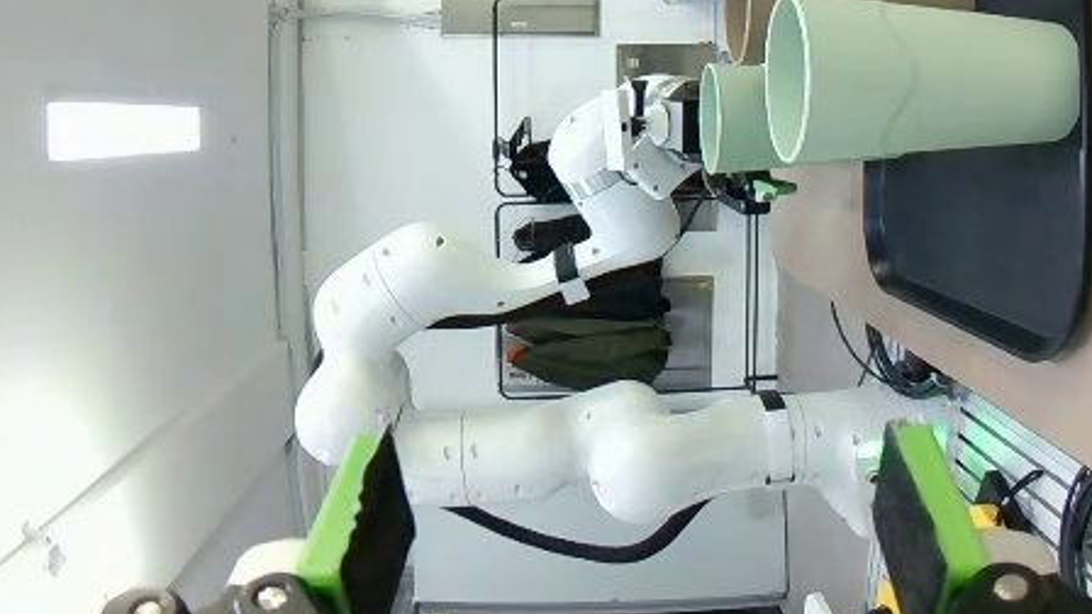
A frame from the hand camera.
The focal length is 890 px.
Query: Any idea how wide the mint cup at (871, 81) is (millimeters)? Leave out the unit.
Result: 70
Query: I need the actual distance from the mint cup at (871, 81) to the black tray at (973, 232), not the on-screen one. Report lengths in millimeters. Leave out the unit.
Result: 211
